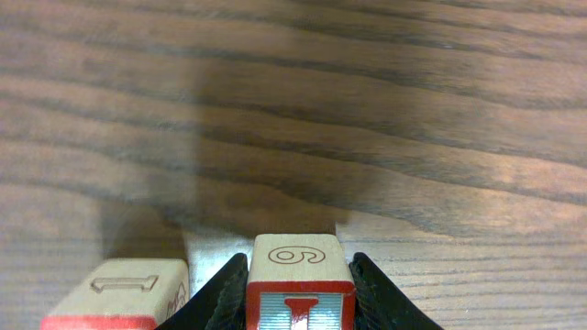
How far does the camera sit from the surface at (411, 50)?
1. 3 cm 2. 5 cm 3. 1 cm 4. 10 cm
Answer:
4
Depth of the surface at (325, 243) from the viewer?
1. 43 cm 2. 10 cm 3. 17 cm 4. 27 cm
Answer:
2
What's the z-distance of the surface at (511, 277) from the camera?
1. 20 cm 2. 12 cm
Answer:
2
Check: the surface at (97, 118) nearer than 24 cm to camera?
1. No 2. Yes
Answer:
2
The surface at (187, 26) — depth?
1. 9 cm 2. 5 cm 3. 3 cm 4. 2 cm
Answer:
1
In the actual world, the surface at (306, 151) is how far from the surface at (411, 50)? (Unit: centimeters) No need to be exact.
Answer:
5 cm
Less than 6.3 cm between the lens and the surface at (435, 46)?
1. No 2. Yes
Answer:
1
